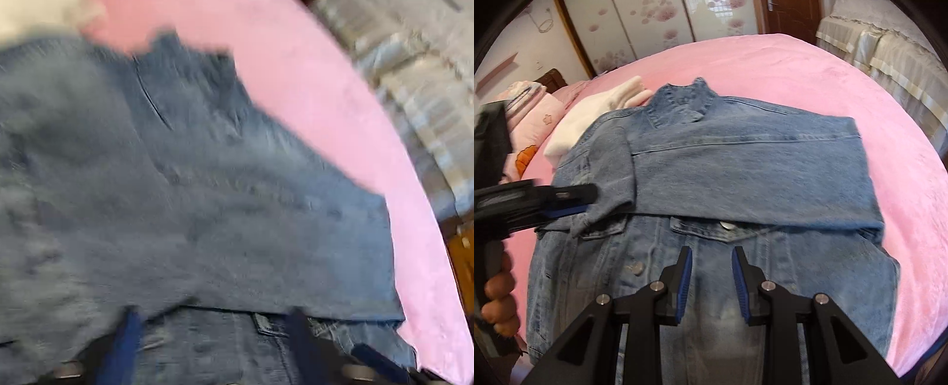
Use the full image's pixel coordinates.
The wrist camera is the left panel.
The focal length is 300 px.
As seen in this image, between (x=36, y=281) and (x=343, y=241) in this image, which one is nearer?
(x=36, y=281)

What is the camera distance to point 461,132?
0.968 m

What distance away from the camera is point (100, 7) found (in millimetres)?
349

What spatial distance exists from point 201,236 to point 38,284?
0.416ft

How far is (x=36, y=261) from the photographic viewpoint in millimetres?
153

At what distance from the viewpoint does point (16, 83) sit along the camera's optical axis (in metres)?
0.190

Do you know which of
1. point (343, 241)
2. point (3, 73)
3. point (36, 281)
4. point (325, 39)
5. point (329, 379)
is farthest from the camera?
point (325, 39)

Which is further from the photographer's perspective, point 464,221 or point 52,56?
point 464,221

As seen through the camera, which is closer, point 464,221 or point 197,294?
point 197,294

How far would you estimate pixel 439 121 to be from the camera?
1025 mm

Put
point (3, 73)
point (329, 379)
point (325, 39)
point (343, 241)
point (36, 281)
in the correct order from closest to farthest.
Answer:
1. point (329, 379)
2. point (36, 281)
3. point (3, 73)
4. point (343, 241)
5. point (325, 39)

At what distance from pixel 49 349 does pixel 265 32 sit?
67.0cm

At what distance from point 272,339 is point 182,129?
0.201 meters

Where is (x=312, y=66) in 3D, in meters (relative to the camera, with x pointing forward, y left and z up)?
(0.629, -0.169, 0.286)

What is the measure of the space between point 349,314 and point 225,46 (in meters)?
0.419

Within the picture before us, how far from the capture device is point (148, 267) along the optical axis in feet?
0.640

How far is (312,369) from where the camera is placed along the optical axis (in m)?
0.075

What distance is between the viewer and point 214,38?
455mm

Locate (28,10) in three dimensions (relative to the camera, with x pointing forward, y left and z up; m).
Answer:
(0.241, 0.227, 0.225)

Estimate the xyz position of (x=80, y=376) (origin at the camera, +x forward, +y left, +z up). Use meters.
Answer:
(0.061, 0.041, -0.047)

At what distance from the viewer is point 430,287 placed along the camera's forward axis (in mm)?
446

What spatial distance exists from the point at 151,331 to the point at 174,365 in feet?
0.088

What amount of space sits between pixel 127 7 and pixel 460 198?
1.228 meters
